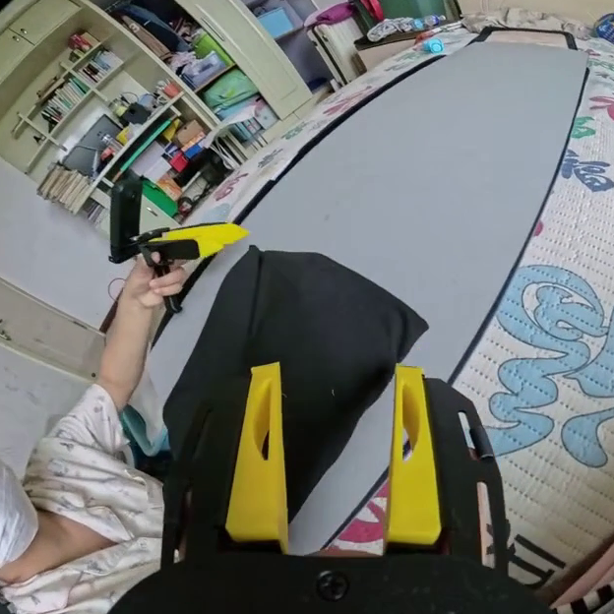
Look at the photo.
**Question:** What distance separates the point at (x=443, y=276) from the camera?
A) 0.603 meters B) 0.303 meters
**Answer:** B)

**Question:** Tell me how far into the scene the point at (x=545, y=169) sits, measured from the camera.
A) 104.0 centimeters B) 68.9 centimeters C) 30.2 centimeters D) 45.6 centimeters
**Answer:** C)

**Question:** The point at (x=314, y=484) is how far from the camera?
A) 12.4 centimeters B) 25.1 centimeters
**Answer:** B)

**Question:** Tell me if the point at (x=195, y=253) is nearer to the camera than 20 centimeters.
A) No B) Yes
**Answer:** A)

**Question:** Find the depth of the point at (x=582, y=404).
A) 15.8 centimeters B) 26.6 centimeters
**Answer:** A)

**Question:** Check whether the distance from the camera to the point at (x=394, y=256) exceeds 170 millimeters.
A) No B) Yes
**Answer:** B)

